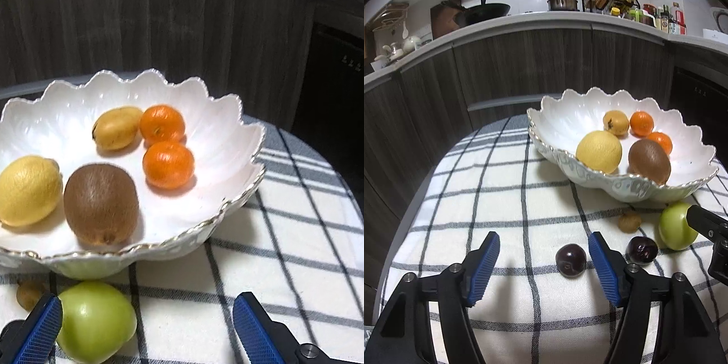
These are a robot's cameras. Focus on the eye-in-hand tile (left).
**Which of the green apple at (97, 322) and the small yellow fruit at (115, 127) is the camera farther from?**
the small yellow fruit

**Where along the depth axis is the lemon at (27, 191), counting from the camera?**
187 mm

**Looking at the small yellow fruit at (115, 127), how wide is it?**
46 mm

